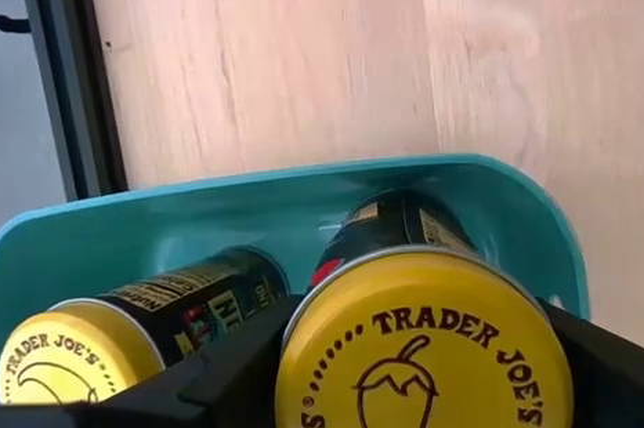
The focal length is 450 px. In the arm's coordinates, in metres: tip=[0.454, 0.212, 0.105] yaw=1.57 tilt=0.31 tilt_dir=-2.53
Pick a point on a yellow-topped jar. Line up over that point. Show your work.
Yellow-topped jar: at (419, 367)
Spot straight below the gripper: (412, 317)
Offset right in the image ~ 0.005 m
Offset up in the image ~ 0.004 m
Image right, in the arm's axes = (cos(yaw), sin(yaw)) = (cos(1.57), sin(1.57)) = (0.001, 1.000)
Image up, in the arm's axes = (-sin(yaw), cos(yaw)) = (-1.000, 0.001)
Move = offset right * image right + offset up * image up = 0.005 * (0.001, 1.000) + 0.004 * (-1.000, 0.001) = (-0.004, 0.005) m
Target = tip + move = (0.454, 0.212) + (-0.004, 0.005) = (0.450, 0.217) m
Distance to move = sqrt((-0.004)**2 + 0.005**2) = 0.006 m
Lined up to begin with (within 0.02 m)? 0.006 < 0.02, so yes
